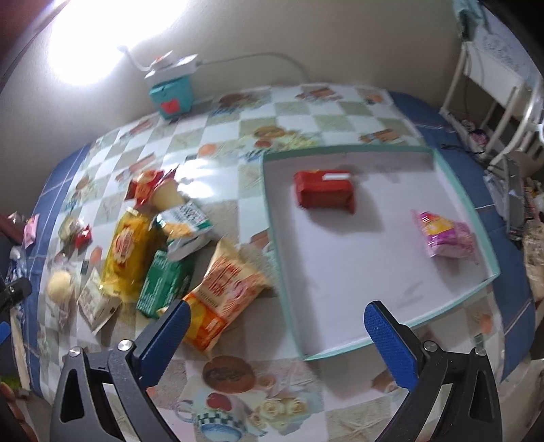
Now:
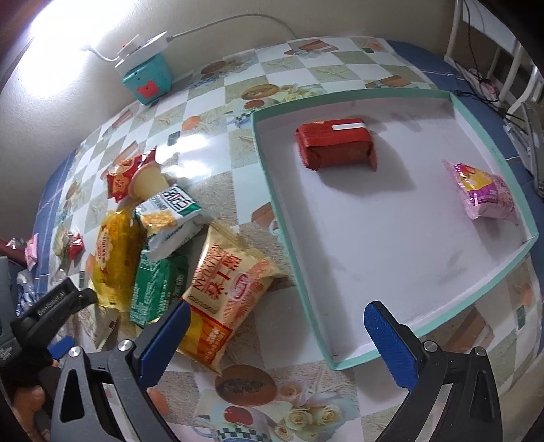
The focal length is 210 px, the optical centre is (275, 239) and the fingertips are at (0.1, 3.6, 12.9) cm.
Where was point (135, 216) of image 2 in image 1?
[154, 222]
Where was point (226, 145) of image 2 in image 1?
[236, 176]
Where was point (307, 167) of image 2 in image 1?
[299, 206]
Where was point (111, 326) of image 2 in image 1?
[111, 312]
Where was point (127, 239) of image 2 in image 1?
[146, 241]
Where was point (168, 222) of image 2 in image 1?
[186, 232]
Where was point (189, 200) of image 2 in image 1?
[203, 217]
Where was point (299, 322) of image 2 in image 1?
[279, 325]
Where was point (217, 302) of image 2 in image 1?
[219, 299]
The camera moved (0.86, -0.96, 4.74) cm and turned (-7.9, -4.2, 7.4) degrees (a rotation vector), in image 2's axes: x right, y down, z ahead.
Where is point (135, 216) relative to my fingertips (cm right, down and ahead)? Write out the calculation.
Match in image 1: (154, 222)
Lens distortion: too large to triangulate
Depth by eye ≈ 15.7 cm
Right of the camera ≈ -12.6 cm
Down from the camera ≈ -2.1 cm
From the fingertips = (right, down, depth) − fingertips = (-12.6, -2.1, 15.7) − (0.1, 3.6, 12.9) = (-12.7, -5.7, 2.8) cm
Between the fingers? no
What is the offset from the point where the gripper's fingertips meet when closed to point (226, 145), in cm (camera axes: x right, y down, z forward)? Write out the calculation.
Match in image 1: (236, 176)
Lens distortion: too large to triangulate
Depth by eye ≈ 21.3 cm
Right of the camera ≈ -5.5 cm
Down from the camera ≈ -10.6 cm
From the fingertips = (right, down, depth) − fingertips = (-5.5, -10.6, 21.3) − (0.1, 3.6, 12.9) = (-5.6, -14.2, 8.4) cm
Between the fingers? no
